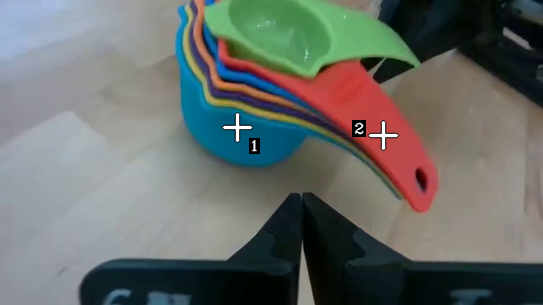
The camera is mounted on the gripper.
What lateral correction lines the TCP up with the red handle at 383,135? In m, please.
My estimate is 0.037 m right.
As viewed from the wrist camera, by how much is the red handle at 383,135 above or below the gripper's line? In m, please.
Looks like 0.023 m up.
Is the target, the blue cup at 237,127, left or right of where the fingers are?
Easy: left.
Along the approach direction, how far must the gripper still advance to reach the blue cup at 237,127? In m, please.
I'd say 0.031 m.
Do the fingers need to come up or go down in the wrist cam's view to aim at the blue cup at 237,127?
Up, in its own frame.
